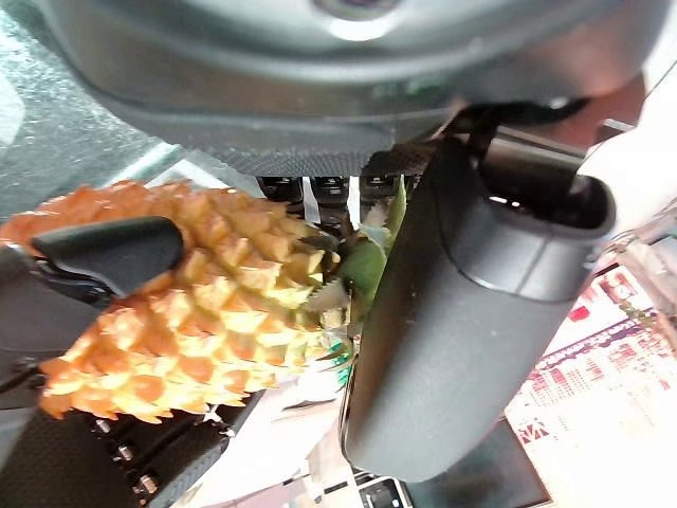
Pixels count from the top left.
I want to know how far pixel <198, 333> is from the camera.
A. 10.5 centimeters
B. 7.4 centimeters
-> A
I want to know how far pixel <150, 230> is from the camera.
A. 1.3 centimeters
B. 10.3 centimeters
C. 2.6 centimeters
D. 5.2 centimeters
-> B
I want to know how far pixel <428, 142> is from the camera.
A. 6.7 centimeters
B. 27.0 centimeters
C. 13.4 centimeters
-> A
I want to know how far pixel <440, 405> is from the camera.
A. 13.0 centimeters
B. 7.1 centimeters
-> B
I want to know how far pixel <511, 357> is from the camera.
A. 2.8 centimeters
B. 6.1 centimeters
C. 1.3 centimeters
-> B
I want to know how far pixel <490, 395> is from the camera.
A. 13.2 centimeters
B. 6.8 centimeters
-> B
